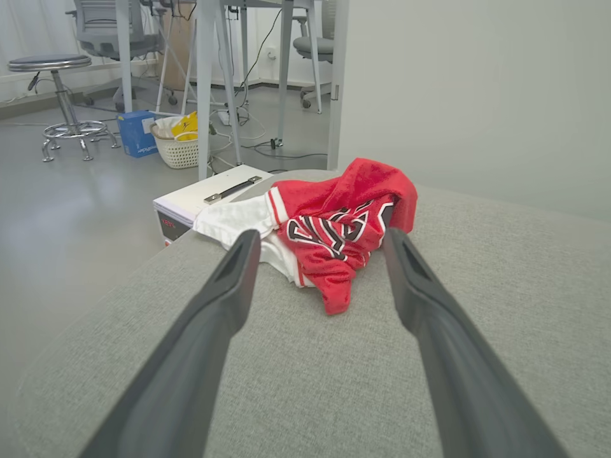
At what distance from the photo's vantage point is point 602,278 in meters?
0.293

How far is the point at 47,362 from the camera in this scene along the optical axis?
251 millimetres

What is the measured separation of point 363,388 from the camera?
217 millimetres

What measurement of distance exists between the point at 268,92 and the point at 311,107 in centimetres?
63.8

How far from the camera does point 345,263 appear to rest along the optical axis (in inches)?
10.57

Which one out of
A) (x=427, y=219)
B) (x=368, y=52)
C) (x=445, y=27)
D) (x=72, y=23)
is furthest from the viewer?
(x=72, y=23)

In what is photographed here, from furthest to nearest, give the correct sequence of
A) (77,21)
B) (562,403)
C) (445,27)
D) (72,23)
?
(72,23) > (77,21) > (445,27) > (562,403)

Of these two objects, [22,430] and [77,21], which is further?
[77,21]

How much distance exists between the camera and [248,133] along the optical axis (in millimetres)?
1864

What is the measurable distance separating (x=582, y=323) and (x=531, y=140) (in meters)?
0.464

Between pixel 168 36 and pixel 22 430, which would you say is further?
pixel 168 36

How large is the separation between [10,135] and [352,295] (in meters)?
2.538

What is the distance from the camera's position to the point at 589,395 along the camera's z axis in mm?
203

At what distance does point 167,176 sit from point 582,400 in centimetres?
144.5

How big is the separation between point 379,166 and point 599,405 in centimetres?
23.8

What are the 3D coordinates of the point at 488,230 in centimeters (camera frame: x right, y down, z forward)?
(21.7, 0.2, 36.4)

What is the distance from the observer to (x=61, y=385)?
23.1cm

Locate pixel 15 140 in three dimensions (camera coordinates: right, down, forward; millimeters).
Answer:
(-1723, -527, 1781)

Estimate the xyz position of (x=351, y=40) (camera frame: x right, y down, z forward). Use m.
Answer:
(0.098, -0.401, 0.639)

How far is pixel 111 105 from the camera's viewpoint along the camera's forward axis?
7.640ft

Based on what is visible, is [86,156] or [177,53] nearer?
[86,156]

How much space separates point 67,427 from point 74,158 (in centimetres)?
174.5

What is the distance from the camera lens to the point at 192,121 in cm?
141.7
